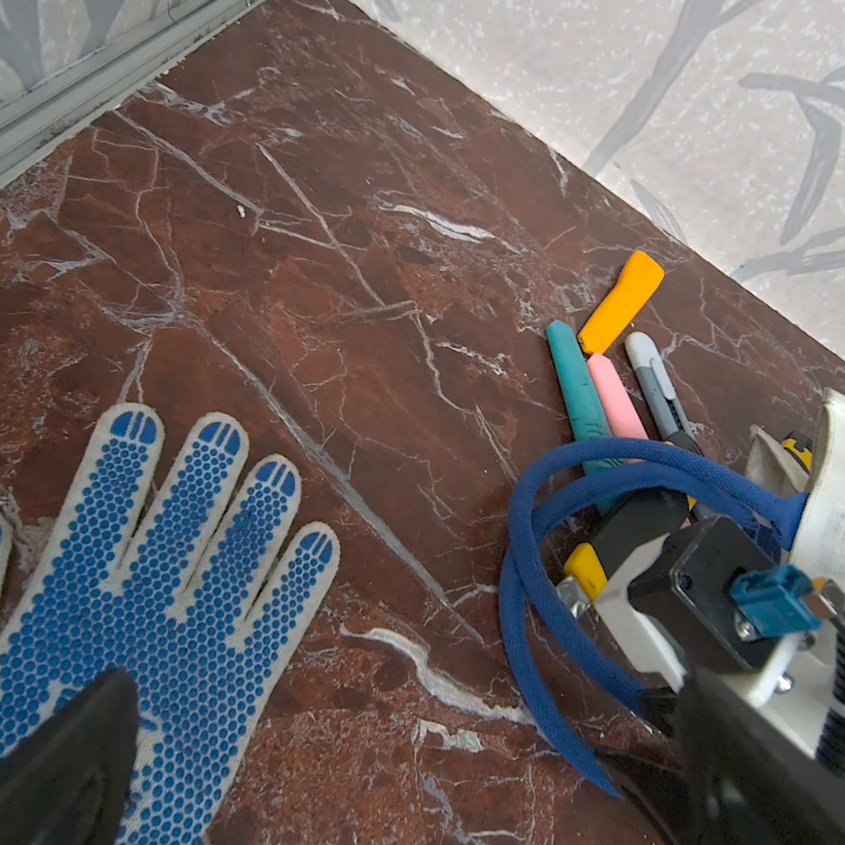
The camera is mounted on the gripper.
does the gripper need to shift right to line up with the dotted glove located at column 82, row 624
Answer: Nope
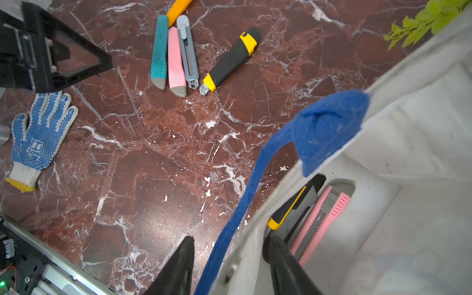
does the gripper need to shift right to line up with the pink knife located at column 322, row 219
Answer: Yep
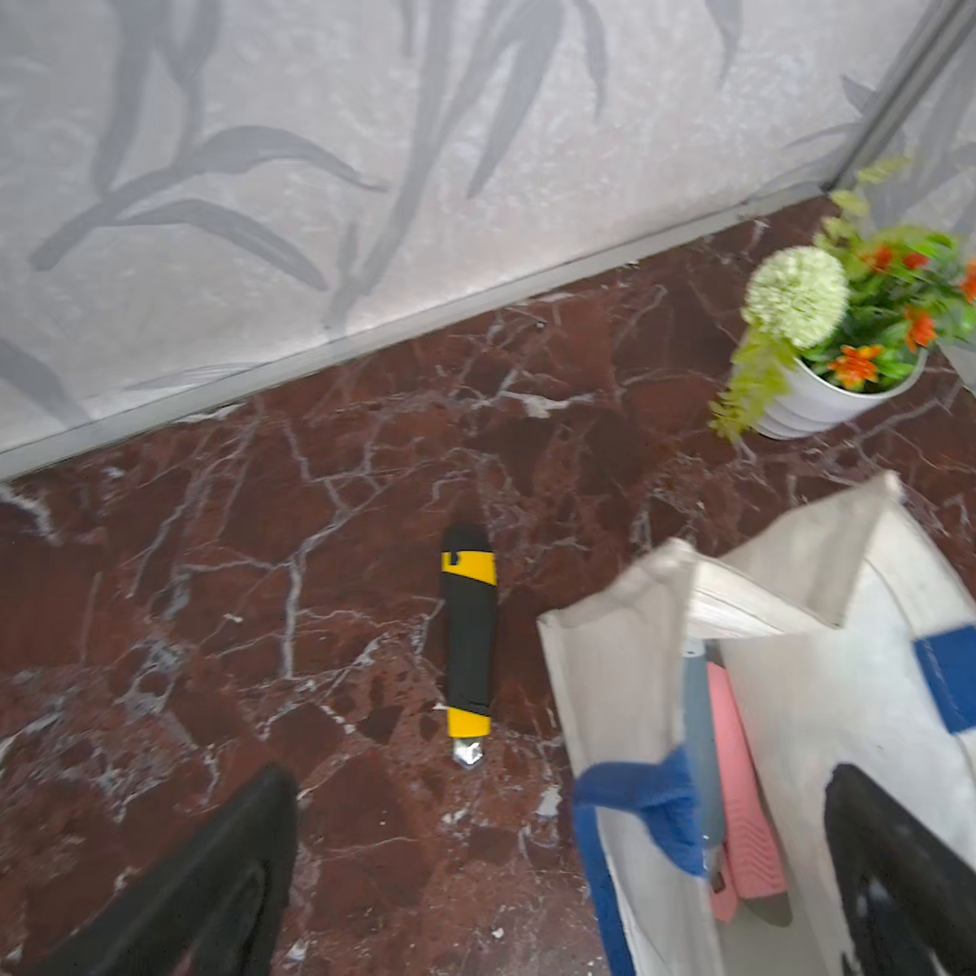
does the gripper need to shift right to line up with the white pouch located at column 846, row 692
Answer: Yep
